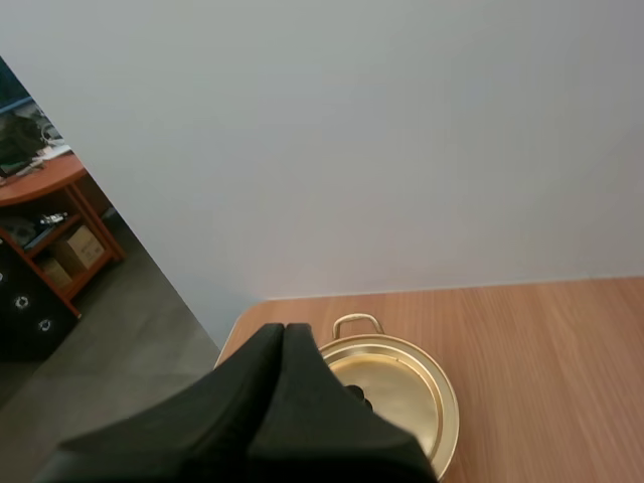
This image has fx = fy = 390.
Question: Depth of the pot at [403, 397] from the viewer? Give it in millimetres.
Answer: It's about 346 mm away.

Question: What is the depth value of point [309, 275]? Give it in millimetres.
Answer: The camera is 563 mm from point [309, 275].

Question: Can you tell how far point [139, 96] is from the camera? Give it in millimetres.
Answer: It's roughly 425 mm from the lens.

Question: Length of the straight line joining the pot at [403, 397] and point [139, 96]? Give it in millimetres.
Answer: Somewhere around 412 mm.

Question: How far is point [63, 353] from where the picture was taken? Give it in millimetres.
Answer: That's 1843 mm.

Question: Is it the case that point [104, 264] is closer to the camera than point [470, 378]? Answer yes or no.
Answer: No.

Question: So how far is point [576, 466] from point [470, 378]? Give it in millimetres.
Answer: Straight line: 114 mm.

